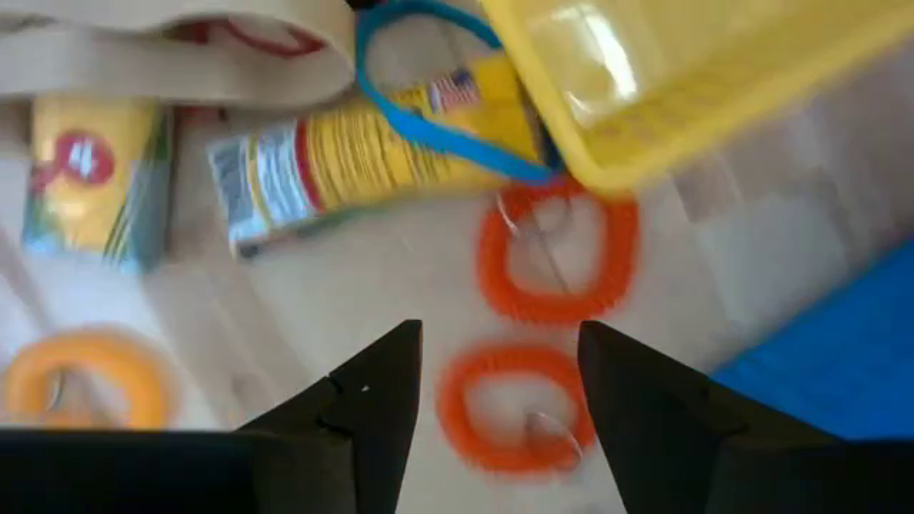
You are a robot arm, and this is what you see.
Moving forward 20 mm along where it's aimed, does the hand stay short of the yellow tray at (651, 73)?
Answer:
yes
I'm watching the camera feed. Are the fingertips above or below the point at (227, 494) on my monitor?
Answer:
above
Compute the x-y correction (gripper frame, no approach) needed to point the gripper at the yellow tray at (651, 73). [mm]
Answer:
47 right / 59 up
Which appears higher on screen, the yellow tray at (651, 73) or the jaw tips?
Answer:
the yellow tray at (651, 73)
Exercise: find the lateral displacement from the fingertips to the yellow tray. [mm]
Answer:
47 right
